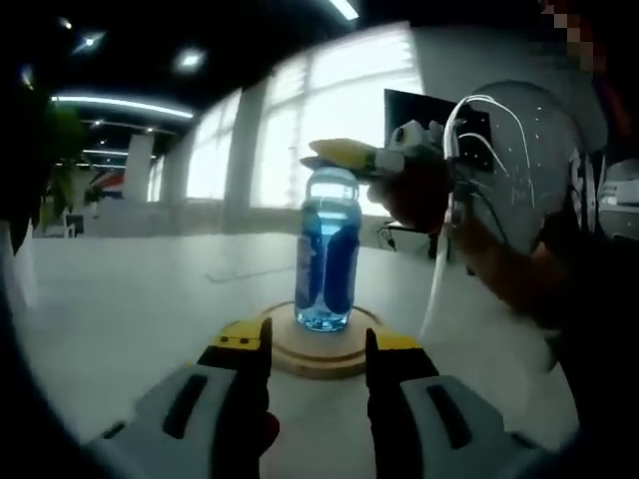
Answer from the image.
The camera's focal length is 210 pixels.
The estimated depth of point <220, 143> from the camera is 2.71 m.
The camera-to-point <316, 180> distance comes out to 0.21 m.
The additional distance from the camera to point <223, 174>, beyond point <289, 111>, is 0.66 m.
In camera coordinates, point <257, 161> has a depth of 2.17 m.
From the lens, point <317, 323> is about 0.22 m away.
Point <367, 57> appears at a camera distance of 1.39 m.
